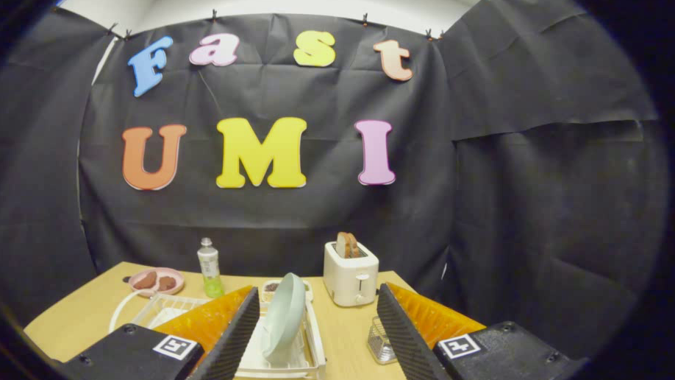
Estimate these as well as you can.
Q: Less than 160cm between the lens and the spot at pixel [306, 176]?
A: Yep.
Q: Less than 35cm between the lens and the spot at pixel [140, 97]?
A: Nope.
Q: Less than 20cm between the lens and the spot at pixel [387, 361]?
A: Nope.
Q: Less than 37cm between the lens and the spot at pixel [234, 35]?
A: Nope.
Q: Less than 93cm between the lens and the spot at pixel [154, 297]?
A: Yep.
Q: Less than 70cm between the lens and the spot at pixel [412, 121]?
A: Nope.
